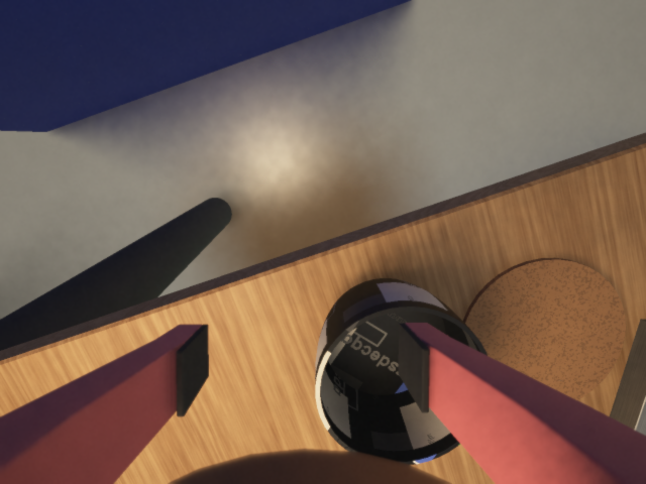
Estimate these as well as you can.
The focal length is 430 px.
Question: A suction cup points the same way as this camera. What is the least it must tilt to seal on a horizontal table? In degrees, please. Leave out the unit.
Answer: 13

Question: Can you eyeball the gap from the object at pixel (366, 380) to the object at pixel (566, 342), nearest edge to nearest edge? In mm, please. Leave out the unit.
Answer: 10

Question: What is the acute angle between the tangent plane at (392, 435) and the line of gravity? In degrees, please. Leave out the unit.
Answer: 2

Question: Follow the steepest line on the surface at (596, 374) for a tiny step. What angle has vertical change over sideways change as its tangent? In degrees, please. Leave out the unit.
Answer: 0

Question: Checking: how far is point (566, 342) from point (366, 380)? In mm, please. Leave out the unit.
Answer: 127

